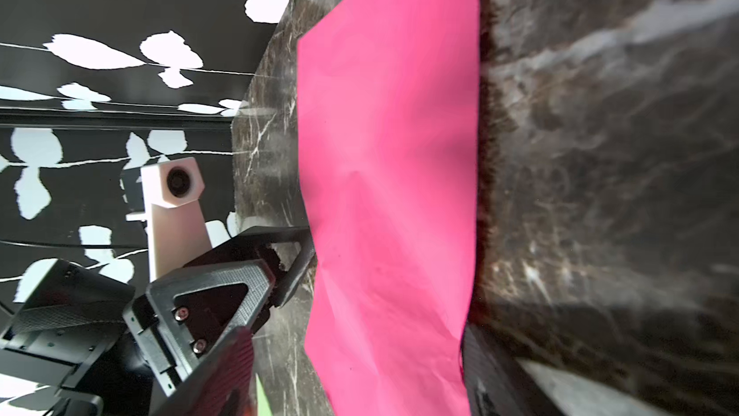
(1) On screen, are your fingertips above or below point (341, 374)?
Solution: Above
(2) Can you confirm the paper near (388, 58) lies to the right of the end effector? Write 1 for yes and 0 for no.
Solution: 1
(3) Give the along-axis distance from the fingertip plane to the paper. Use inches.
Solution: About 2.9 in
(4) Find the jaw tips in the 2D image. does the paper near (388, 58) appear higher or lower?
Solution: Higher
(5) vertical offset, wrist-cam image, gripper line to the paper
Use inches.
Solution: Up: 2.7 in
